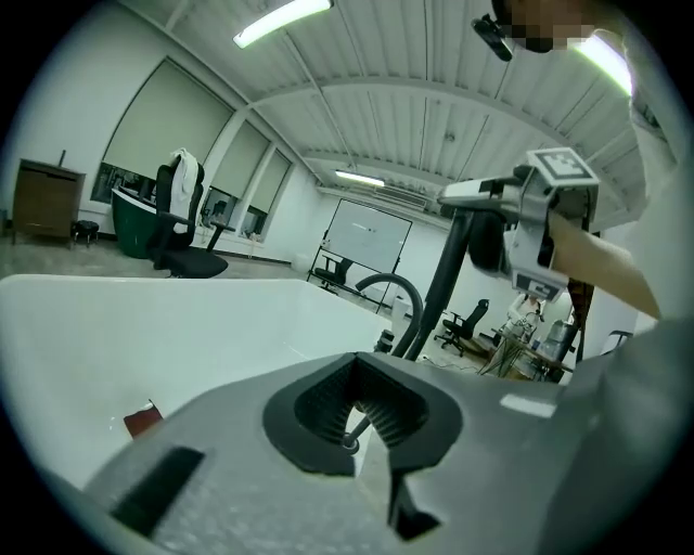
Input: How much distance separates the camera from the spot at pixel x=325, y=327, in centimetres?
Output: I'd estimate 108.0 cm.
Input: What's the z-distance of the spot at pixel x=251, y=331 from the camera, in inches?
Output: Approximately 29.9 in.
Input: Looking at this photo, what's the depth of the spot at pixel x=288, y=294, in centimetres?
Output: Around 103.4 cm.
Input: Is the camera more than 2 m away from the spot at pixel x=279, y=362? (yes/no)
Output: No.
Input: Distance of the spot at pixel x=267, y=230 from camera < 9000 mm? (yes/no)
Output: Yes.
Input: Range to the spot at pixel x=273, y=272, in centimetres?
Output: It's roughly 337.5 cm from the lens.
